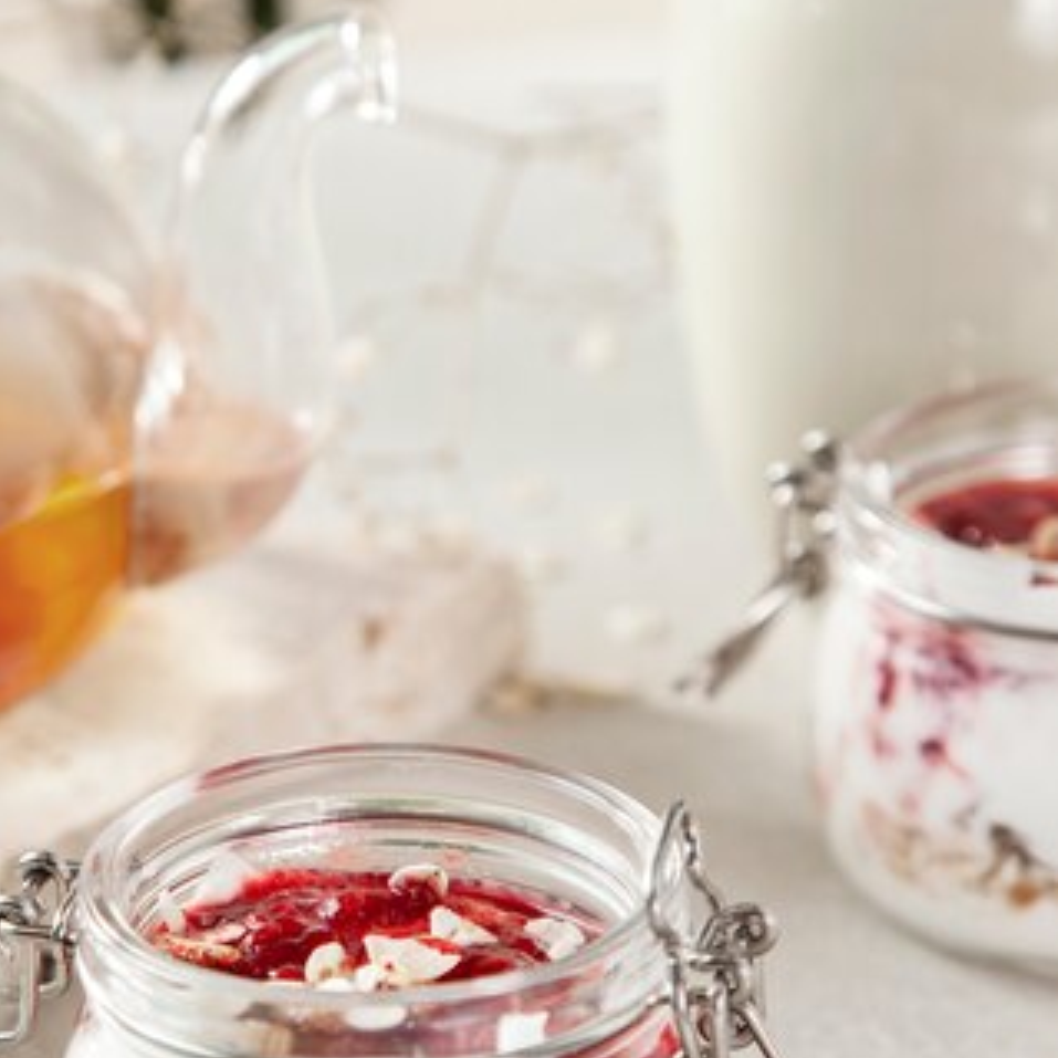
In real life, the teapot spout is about 9.6 centimeters long.
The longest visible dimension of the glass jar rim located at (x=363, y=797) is 7.8 centimeters.
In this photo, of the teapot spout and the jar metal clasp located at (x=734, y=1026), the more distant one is the teapot spout.
